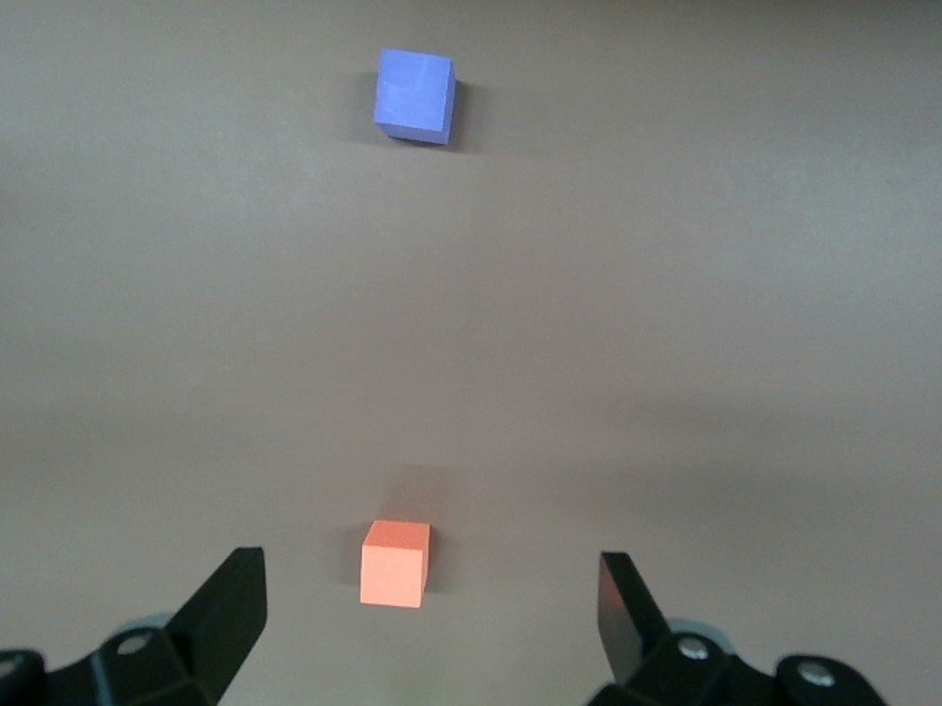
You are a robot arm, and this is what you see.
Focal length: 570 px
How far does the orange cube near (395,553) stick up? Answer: 6 cm
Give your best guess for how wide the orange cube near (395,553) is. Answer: 6 cm
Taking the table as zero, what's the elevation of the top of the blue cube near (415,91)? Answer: 6 cm
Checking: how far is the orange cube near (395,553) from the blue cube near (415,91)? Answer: 43 cm
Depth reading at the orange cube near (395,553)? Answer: 56 cm
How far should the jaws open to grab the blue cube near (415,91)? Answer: 6 cm
